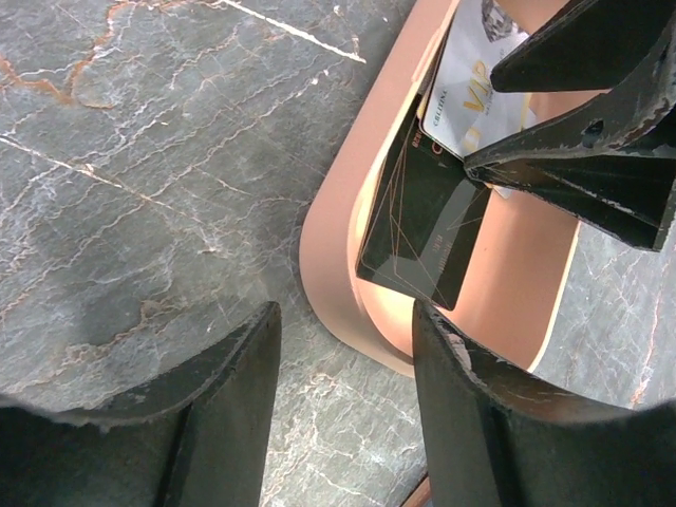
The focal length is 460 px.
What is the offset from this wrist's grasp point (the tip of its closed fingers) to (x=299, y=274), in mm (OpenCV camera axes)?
(-17, -11, 23)

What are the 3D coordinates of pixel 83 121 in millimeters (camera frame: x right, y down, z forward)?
(-77, -40, 140)

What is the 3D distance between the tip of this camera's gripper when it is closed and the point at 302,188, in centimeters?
5.4

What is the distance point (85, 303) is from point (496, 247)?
171 millimetres

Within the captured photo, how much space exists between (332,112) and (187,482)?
0.151 meters

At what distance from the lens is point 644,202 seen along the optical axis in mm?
148

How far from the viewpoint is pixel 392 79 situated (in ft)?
0.563

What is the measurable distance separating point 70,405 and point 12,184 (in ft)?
0.214

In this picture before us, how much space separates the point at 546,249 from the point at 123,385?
6.79 inches

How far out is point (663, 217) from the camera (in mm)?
138

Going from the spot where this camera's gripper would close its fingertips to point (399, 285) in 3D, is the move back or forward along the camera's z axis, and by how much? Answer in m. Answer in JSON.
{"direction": "forward", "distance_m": 0.039}

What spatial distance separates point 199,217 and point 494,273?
133 millimetres

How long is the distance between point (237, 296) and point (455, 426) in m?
0.096

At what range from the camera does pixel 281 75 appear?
0.174 meters

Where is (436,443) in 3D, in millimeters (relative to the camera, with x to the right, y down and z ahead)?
(23, 44, 104)

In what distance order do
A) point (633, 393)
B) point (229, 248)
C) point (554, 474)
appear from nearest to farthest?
point (554, 474) → point (229, 248) → point (633, 393)

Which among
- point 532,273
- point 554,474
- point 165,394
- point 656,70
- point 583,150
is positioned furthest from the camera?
point 532,273

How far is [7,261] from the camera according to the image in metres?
0.129

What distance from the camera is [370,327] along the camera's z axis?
14.6cm

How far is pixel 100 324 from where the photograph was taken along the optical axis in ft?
0.456

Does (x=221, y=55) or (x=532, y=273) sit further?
(x=532, y=273)

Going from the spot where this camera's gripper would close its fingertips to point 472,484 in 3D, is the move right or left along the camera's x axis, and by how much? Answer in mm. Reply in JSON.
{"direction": "right", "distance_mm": 20}

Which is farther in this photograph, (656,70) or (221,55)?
(221,55)

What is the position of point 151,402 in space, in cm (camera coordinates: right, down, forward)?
(-3.0, 2.4, 7.3)

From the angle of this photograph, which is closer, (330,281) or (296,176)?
(330,281)

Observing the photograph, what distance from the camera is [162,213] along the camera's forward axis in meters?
0.150

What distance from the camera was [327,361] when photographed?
17.7 cm
